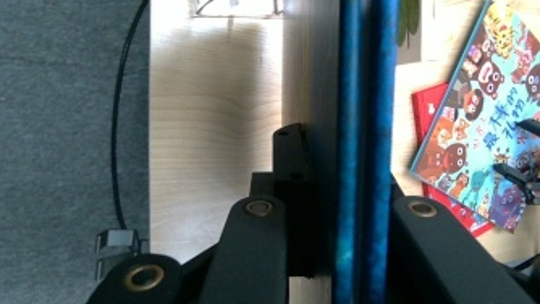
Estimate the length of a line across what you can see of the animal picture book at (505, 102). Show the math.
Physical size ~ 26.5 cm
Endpoints: (461, 202), (535, 37)
Apparent size = sqrt((535 - 461)**2 + (202 - 37)**2) = 181 px
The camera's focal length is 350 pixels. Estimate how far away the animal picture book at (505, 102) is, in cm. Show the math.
Distance = focal length * physical size / apparent size = 350 * 26.5 / 181 = 51.2 cm
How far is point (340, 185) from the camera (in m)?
0.063
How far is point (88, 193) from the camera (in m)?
0.895
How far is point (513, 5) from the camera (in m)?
0.507
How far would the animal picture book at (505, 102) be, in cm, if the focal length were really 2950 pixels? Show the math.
Distance = focal length * physical size / apparent size = 2950 * 26.5 / 181 = 431.9 cm
